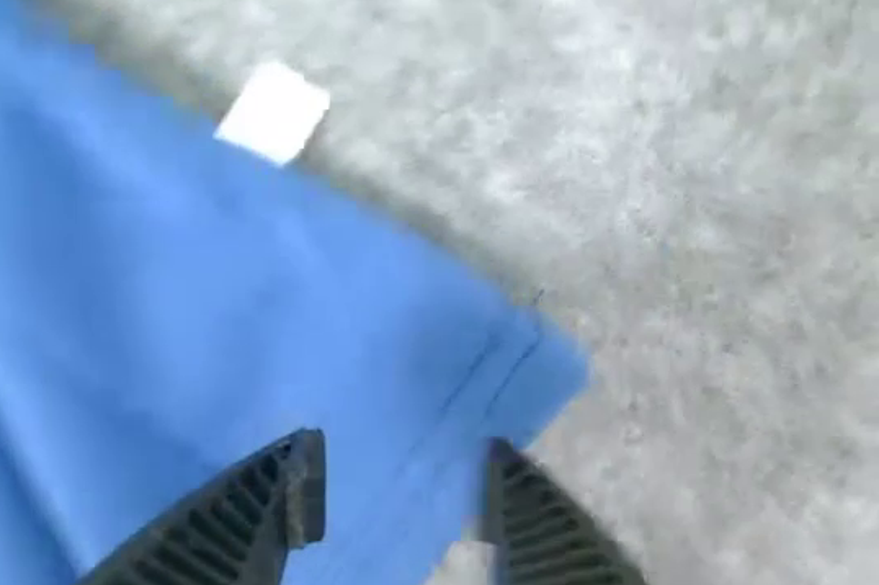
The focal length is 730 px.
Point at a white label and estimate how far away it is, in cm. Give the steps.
Pixel: (270, 111)
Edge pixels: (252, 151), (300, 73)
Apparent size = sqrt((300 - 252)^2 + (151 - 73)^2) = 92 px
True size: about 1.7 cm
Depth = focal length * true size / apparent size = 730 * 1.7 / 92 = 13.5 cm
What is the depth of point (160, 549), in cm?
9.8
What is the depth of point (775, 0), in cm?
14.2
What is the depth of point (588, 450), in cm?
16.7
